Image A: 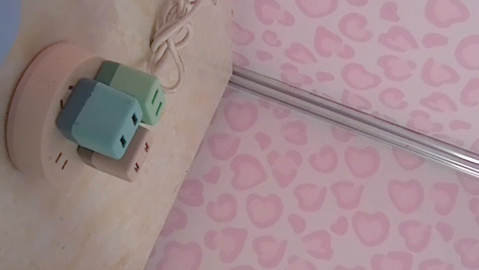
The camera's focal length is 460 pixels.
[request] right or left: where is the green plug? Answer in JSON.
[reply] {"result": "left"}
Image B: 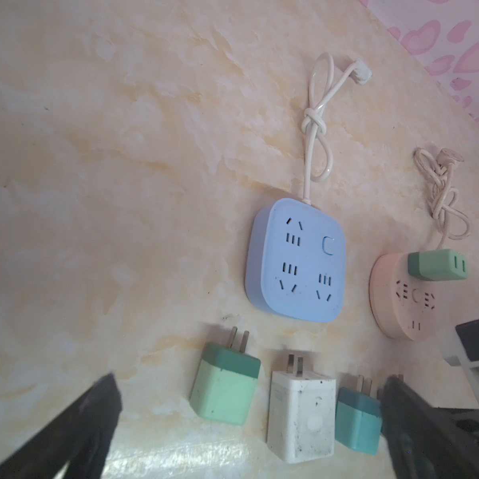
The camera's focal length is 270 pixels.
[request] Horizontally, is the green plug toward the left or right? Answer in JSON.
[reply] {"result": "right"}
